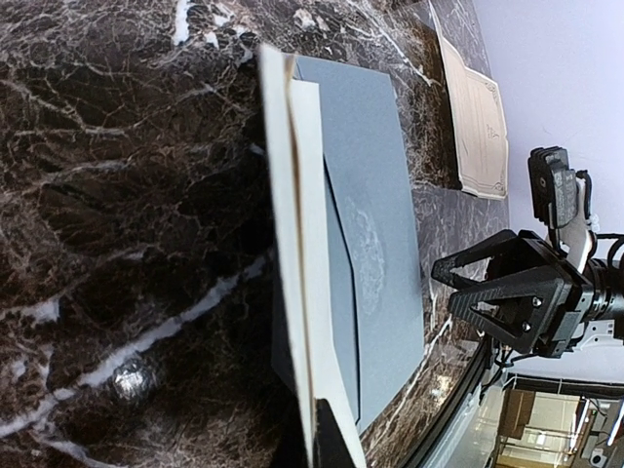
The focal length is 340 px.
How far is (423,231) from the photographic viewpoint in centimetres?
24.6

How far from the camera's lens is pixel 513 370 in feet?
2.290

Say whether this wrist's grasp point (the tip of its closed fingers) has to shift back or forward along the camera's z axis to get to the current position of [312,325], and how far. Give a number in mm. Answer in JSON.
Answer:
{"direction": "forward", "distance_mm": 56}

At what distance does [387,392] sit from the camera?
0.679ft

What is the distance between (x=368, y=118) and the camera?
0.614 feet

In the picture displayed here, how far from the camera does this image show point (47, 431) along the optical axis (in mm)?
66

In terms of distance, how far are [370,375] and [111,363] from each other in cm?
15.1

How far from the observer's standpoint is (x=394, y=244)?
8.22 inches

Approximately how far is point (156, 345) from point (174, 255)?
0.098 ft

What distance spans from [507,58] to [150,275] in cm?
82.7

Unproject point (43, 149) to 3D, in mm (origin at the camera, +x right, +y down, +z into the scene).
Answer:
(-72, -24, 71)

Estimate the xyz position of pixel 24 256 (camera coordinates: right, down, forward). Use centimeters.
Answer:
(-7.4, 0.6, 6.8)

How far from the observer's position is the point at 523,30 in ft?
1.811

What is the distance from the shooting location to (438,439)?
312 millimetres

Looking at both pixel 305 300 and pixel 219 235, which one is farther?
pixel 305 300

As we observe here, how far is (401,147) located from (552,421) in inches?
231.71

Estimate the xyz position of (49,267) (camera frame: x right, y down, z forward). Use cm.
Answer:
(-7.0, 0.9, 7.3)

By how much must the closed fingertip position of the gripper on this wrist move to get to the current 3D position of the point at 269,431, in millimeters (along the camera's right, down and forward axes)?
(-18, 33, 39)

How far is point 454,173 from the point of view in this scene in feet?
1.025

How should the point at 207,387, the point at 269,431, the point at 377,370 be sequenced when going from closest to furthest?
the point at 207,387
the point at 269,431
the point at 377,370

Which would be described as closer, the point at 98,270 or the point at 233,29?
the point at 98,270

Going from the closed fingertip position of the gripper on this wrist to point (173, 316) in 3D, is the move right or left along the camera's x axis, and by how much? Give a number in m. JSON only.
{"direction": "left", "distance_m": 0.045}

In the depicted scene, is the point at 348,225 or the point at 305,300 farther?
the point at 348,225

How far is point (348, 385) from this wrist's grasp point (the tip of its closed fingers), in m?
0.087

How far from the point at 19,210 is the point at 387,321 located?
19.7cm

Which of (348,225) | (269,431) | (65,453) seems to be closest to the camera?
(65,453)

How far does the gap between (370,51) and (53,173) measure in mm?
195
